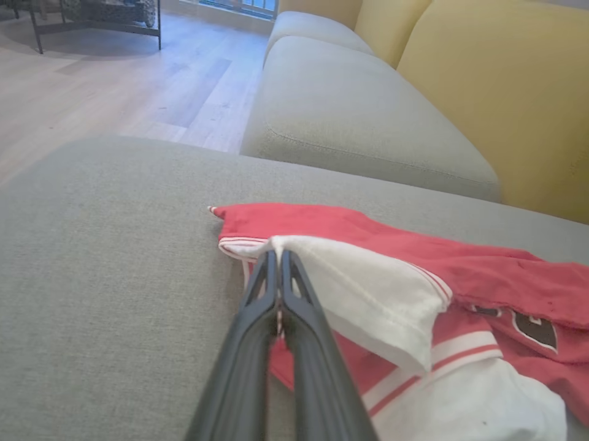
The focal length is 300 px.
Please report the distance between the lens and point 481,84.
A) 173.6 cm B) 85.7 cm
B

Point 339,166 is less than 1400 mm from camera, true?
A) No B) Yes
B

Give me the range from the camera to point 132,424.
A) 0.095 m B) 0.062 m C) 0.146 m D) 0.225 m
C

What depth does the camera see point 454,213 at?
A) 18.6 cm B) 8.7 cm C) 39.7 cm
C

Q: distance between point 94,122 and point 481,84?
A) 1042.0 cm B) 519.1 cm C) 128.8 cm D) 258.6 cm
C

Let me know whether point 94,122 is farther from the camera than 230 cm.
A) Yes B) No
B

